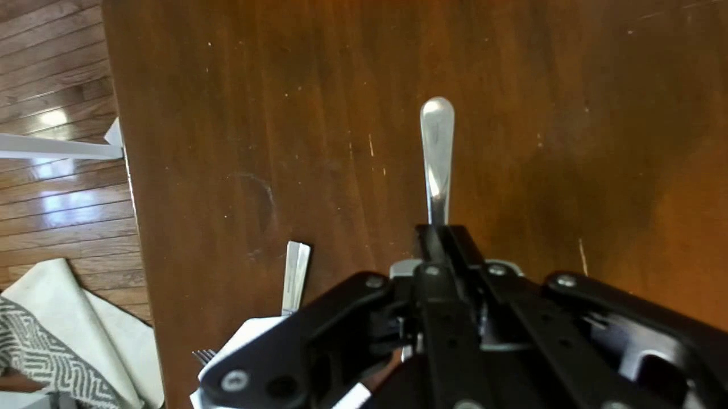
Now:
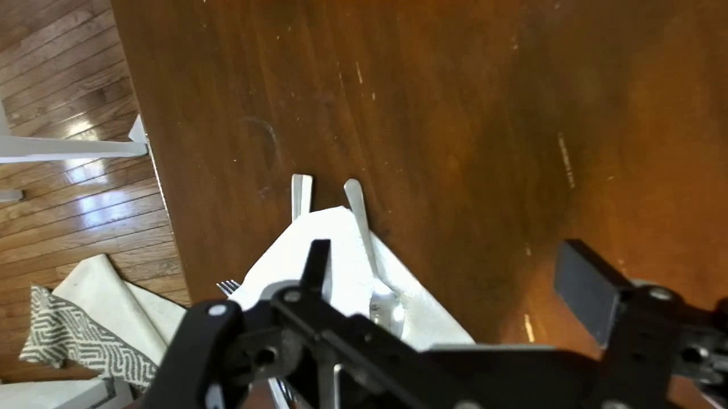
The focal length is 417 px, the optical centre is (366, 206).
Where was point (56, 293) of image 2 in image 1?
[5, 295]
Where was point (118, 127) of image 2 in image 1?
[93, 127]
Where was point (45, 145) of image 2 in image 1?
[12, 142]
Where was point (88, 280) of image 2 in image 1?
[43, 284]
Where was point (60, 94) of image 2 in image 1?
[34, 85]
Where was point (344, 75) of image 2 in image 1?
[354, 145]
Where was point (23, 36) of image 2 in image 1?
[1, 20]
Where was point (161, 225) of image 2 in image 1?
[129, 234]
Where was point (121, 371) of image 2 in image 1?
[69, 386]
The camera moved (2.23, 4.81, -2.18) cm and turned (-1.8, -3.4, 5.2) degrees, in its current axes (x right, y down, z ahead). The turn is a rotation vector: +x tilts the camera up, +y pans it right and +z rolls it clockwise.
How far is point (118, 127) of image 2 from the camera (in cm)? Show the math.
In image 1: (93, 127)
Lens distortion: small
With the camera's turn undone = (93, 127) rotated by (1.8, 3.4, -5.2) degrees = (119, 140)
Shift in y = 140 − 127 = 13 px
Pixels from centre = 140 − 206 = -66 px
Depth = (focal length × move down − pixels from centre × move ahead) ÷ shift = (417 × 4.81 − (-66) × (-2.18)) ÷ 13 = (2005.77 − 143.88) ÷ 13 = 1861.89 ÷ 13 = 143.2 cm
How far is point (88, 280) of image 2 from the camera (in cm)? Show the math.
In image 1: (43, 284)
Lens distortion: small
With the camera's turn undone = (43, 284) rotated by (1.8, 3.4, -5.2) degrees = (90, 294)
Shift in y = 294 − 280 = 14 px
Pixels from centre = 294 − 206 = 88 px
Depth = (focal length × move down − pixels from centre × move ahead) ÷ shift = (417 × 4.81 − 88 × (-2.18)) ÷ 14 = (2005.77 − (-191.84)) ÷ 14 = 2197.61 ÷ 14 = 157.0 cm
